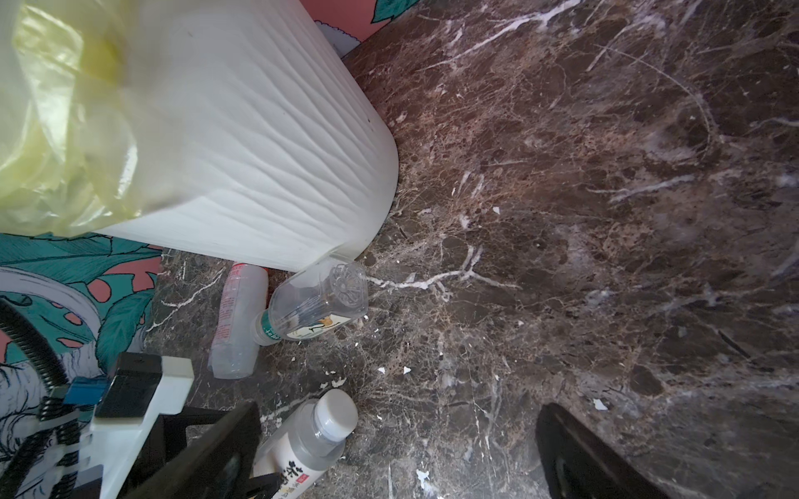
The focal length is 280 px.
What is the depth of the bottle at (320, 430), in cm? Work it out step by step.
Physical size ≈ 8.6 cm
Edge pixels: (279, 472), (351, 400)
Apparent size = √((351 - 279)² + (472 - 400)²) = 102 px
Distance from the camera = focal length × physical size / apparent size = 280 × 8.6 / 102 = 23.6 cm
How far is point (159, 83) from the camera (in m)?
0.138
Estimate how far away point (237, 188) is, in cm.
19.5
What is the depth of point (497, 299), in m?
0.242
